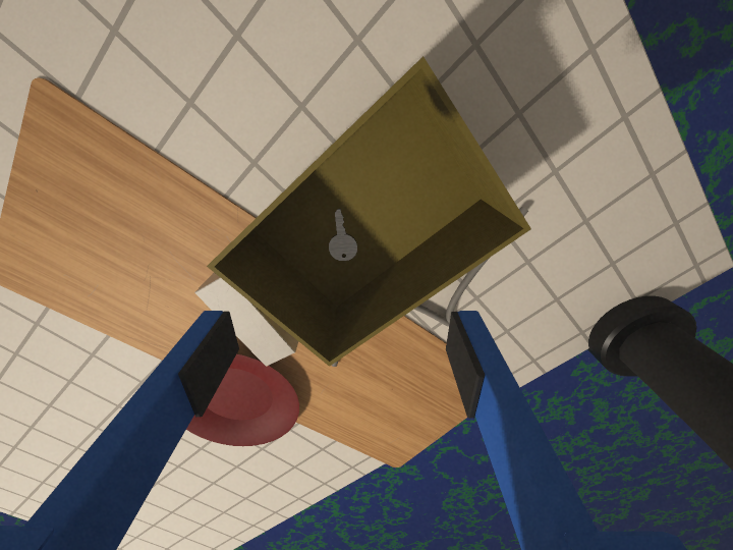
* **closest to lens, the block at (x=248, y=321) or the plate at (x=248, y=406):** The block
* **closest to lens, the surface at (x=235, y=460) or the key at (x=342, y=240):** The key at (x=342, y=240)
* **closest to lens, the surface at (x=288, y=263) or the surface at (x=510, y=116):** The surface at (x=510, y=116)
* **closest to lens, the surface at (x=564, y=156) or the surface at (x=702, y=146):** The surface at (x=564, y=156)
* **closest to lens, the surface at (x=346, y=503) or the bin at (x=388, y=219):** The bin at (x=388, y=219)
